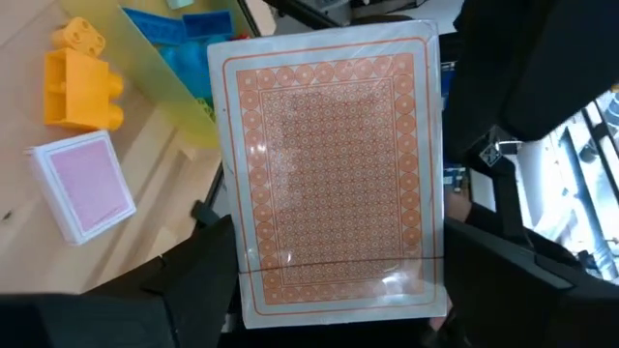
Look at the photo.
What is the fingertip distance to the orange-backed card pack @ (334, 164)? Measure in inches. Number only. 1.1
